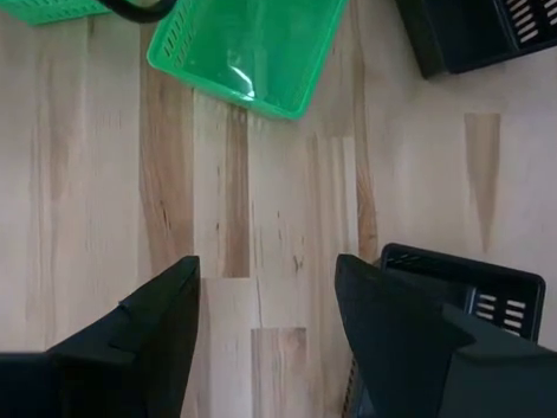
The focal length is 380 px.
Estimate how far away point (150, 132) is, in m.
0.313
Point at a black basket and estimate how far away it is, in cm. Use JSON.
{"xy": [460, 293], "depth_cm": 30.5}
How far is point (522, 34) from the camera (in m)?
0.315
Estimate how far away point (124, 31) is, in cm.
31.8
